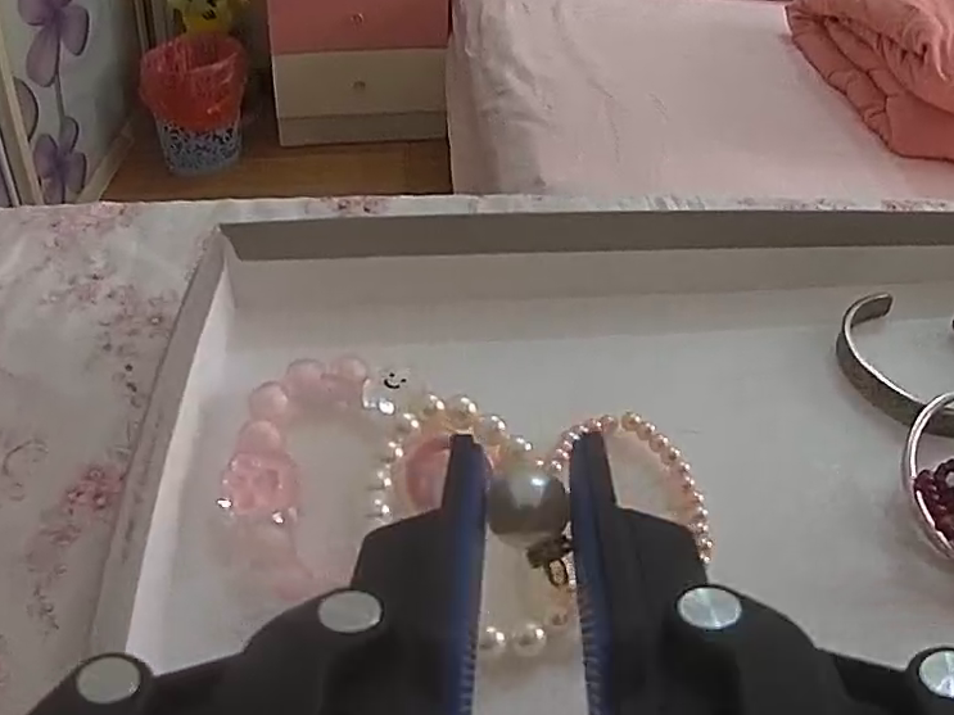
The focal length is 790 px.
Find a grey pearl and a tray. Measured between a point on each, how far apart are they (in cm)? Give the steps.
Grey pearl: pixel (527, 498), depth: about 12.3 cm
Tray: pixel (683, 318), depth: about 26.5 cm
Offset across the image: about 5.7 cm
Depth offset = 26.5 - 12.3 = 14.2 cm
Total distance = sqrt(offset across the image^2 + depth offset^2) = sqrt(5.7^2 + 14.2^2) = 15.3 cm
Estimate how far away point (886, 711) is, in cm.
6.5
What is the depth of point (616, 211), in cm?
26.4
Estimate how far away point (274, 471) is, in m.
0.193
